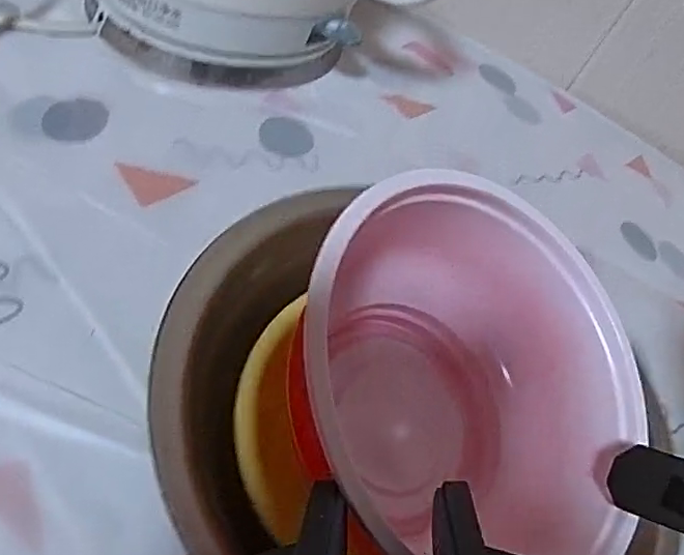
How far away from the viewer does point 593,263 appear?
33.6 centimetres

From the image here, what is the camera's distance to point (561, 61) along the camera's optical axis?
17.81 inches

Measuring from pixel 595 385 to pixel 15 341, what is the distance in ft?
0.626

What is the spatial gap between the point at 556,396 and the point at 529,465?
24 mm

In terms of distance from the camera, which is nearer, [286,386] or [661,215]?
[286,386]

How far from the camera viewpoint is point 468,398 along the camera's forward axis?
0.200 meters

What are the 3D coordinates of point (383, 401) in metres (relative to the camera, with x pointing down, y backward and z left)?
(0.037, -0.188, -0.012)

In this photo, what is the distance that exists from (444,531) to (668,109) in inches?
18.64

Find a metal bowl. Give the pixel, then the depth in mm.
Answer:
[184,336], 162 mm

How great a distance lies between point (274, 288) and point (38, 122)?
0.150 meters

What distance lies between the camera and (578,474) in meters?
0.175

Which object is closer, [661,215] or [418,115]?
[418,115]

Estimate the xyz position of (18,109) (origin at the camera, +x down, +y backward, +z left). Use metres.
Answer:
(-0.079, -0.258, 0.148)

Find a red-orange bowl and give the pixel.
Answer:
(304, 418)

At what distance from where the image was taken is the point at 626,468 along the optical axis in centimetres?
15.3

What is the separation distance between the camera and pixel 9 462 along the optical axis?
172 millimetres

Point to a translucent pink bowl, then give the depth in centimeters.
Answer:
[475, 356], 20.0 centimeters

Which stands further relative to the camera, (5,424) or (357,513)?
(5,424)

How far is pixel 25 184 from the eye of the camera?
23.5 centimetres

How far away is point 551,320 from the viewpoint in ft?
0.628
